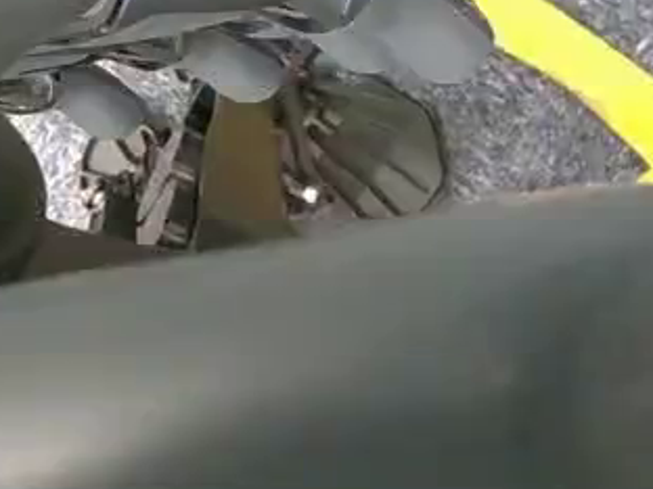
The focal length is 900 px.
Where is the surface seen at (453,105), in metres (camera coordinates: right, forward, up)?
(0.090, 0.678, 0.101)

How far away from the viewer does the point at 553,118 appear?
65.6 cm

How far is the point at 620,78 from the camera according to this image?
0.634 meters

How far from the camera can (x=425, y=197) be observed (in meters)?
0.686

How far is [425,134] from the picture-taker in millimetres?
678

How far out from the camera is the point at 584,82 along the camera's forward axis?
2.107 ft

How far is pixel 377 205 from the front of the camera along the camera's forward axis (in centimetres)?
70.0

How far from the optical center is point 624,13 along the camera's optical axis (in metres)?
0.623

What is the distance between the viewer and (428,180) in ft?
2.241

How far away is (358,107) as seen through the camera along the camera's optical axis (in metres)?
0.688
